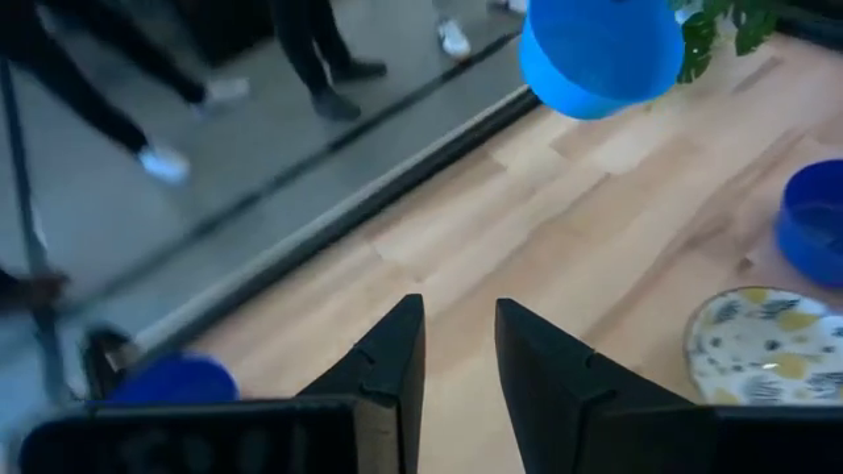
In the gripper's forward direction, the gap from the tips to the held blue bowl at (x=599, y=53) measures 10.3 inches.
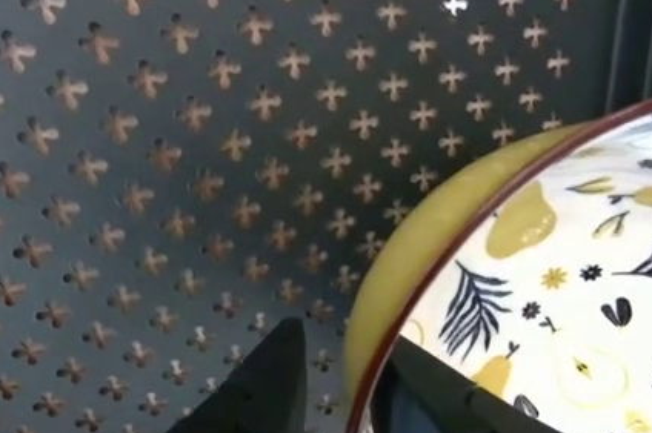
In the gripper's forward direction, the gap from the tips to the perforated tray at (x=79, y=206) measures 0.4 inches.
